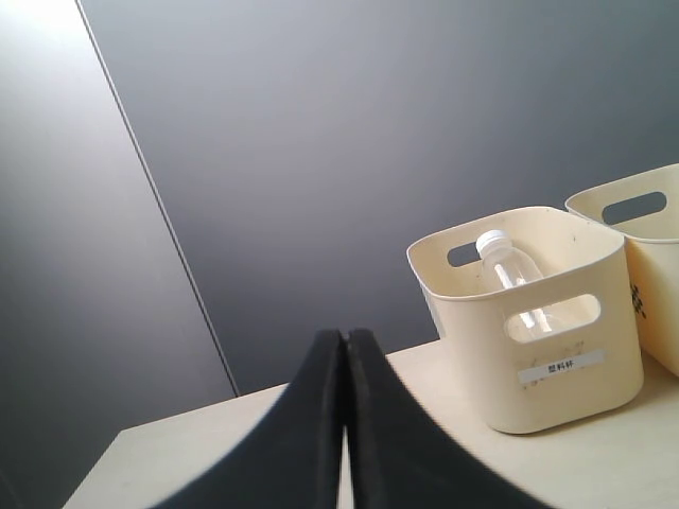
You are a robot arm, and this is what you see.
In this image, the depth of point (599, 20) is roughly 80.5 centimetres.
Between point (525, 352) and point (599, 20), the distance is 59.7 centimetres.
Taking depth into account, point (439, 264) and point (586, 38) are 45.0 centimetres apart.
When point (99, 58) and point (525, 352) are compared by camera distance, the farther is point (99, 58).
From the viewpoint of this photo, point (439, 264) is 66.1 centimetres away.
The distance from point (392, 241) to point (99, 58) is 57.0 centimetres.
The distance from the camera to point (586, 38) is 81.3 centimetres.
